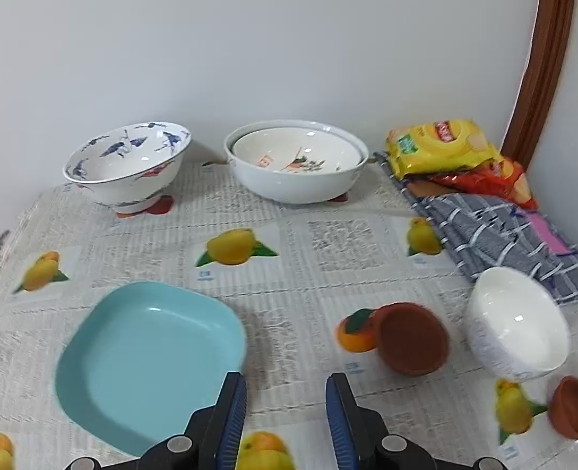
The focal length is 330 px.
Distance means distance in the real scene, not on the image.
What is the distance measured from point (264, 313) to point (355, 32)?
1.505 ft

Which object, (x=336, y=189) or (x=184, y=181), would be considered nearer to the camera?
(x=336, y=189)

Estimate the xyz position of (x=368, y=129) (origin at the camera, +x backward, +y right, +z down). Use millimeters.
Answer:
(-569, 143, -199)

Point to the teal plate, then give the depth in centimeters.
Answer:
[148, 356], 23.9 centimeters

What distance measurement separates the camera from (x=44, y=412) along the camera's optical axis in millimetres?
193

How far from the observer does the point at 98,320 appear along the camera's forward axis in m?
0.241

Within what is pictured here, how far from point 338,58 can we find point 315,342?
0.444m

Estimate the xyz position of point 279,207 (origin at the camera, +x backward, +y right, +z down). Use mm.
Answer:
(-435, -13, -36)

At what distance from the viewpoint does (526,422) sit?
213 millimetres

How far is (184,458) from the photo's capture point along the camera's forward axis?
2.46 inches

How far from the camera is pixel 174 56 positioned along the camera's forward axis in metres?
0.424

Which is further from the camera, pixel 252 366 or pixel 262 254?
pixel 262 254

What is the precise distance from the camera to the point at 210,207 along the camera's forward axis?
0.424 metres

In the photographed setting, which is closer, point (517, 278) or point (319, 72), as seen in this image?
point (517, 278)

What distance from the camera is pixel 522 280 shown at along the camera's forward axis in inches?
11.26

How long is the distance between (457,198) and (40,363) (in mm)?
538

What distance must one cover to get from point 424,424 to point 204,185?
41.6 centimetres

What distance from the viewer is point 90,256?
0.342 metres
